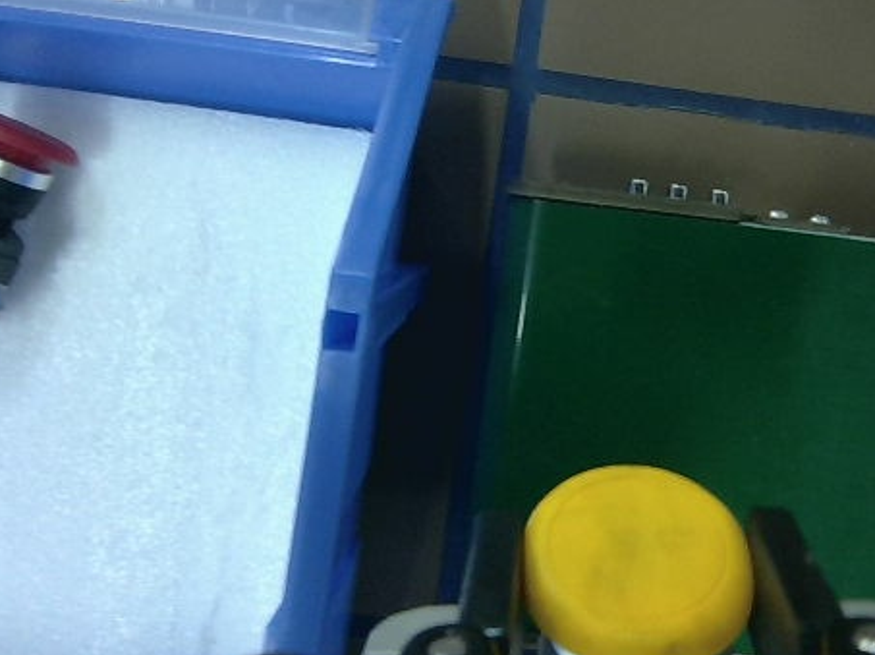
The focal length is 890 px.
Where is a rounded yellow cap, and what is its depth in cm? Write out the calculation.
Position in the image: (640, 582)
Endpoints: (524, 569), (750, 569)
Apparent size = 750 - 524 = 226 px
Physical size ≈ 3.5 cm
Distance from the camera = focal length · physical size / apparent size = 890 · 3.5 / 226 = 13.8 cm
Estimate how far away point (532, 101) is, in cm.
35.8
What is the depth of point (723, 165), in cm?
36.2
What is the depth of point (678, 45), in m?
0.358
